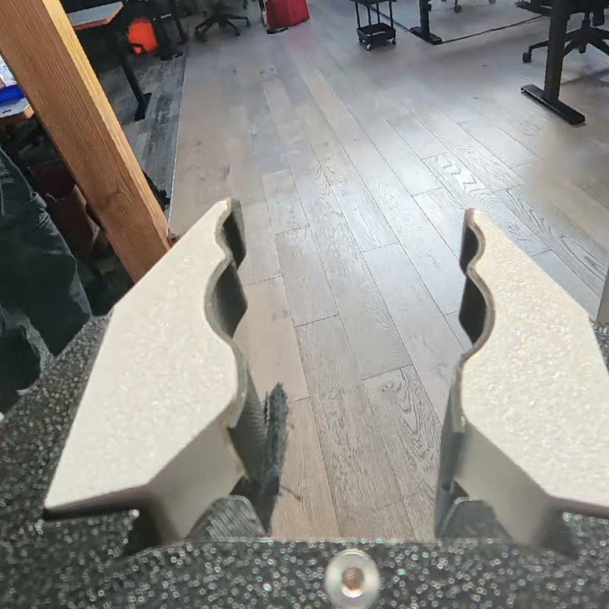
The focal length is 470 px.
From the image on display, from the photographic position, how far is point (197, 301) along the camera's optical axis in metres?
0.10

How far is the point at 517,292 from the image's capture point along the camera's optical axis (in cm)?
9.4

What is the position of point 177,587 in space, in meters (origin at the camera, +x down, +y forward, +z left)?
(0.029, 0.054, 0.013)

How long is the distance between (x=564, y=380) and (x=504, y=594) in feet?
0.13

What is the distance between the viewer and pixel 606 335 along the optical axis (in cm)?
8.3

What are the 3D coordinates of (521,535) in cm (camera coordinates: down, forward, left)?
(3.3, 6.8, -3.2)

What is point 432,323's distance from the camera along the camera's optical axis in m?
1.54

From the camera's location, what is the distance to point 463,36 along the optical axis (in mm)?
3613

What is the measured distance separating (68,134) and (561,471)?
1.79 metres

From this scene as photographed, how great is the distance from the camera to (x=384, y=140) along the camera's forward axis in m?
2.56

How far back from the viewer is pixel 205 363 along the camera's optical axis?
3.31 inches

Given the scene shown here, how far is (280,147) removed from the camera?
276.5cm

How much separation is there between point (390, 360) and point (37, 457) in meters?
1.45

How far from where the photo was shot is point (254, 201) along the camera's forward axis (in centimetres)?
236.7

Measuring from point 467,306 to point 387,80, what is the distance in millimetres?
3596

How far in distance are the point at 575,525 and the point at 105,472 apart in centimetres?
6.2

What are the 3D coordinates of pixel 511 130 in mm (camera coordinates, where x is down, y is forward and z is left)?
(-947, 2342, -1130)
